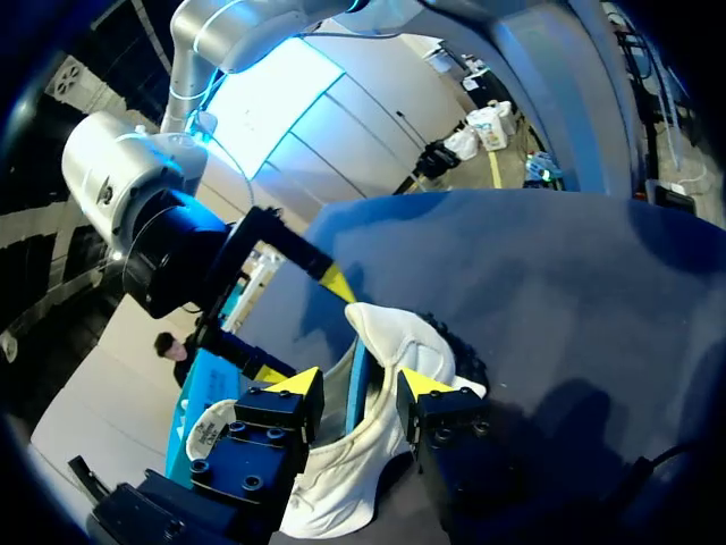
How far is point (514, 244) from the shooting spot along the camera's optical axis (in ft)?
0.725

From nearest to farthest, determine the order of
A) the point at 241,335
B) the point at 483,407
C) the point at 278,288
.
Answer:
the point at 483,407 < the point at 278,288 < the point at 241,335

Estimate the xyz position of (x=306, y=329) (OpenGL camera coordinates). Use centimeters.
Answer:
(-10.8, -10.2, -46.0)

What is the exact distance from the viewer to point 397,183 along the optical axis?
2.238m

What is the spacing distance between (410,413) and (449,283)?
20.9 centimetres

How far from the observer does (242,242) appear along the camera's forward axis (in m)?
0.160

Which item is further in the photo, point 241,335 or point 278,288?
point 241,335

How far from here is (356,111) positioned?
6.079 feet

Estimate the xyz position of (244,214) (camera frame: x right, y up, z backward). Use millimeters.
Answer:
(-1039, 570, -1907)

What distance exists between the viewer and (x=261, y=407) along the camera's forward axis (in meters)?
0.078

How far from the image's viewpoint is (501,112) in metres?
1.395

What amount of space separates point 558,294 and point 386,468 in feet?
0.734

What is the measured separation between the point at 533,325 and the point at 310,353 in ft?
1.143

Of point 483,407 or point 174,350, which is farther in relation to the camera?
point 174,350

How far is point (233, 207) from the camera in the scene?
6.061 ft

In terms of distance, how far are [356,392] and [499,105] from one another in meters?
2.396

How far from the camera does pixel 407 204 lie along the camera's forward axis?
44.9 cm

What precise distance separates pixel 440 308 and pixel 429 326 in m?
0.106

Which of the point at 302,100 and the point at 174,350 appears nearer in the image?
the point at 302,100

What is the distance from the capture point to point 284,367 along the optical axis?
0.206 metres

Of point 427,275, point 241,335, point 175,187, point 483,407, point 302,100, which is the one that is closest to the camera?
point 483,407

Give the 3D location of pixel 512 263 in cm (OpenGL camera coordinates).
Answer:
(15.5, 1.5, -21.2)

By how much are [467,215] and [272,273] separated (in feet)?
5.588
